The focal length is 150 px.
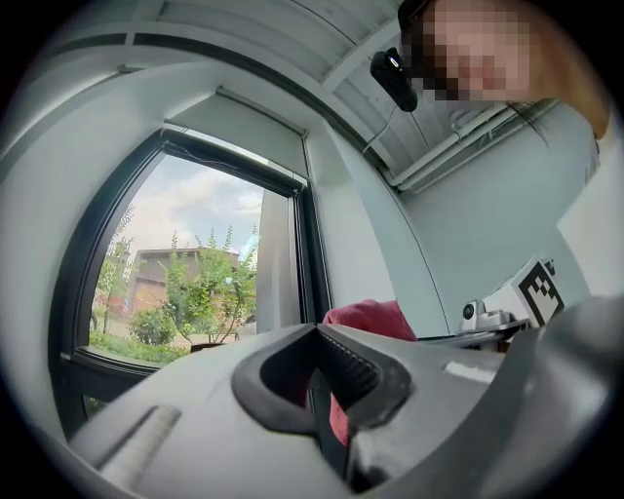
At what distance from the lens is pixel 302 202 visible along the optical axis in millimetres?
710

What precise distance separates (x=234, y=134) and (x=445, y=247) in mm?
2000

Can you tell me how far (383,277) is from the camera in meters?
0.369

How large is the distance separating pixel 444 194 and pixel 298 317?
2059 mm

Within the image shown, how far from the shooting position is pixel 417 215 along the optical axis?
1.579 m

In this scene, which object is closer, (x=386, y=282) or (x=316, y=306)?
(x=386, y=282)

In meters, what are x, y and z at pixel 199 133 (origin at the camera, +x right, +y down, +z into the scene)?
(-0.472, -0.484, 0.424)

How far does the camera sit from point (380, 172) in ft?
5.431

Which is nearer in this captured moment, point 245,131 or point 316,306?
point 316,306

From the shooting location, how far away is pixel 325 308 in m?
0.477

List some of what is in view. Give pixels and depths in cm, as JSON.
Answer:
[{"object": "cloth", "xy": [376, 317], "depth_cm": 11.2}]

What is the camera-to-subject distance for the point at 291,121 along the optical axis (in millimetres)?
921

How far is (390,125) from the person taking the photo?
1217 millimetres

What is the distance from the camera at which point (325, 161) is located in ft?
2.329

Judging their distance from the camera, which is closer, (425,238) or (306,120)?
(306,120)

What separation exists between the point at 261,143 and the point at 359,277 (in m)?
0.759

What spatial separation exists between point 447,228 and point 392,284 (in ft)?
5.299

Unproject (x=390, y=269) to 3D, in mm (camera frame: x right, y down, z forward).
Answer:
(215, 57, 380)
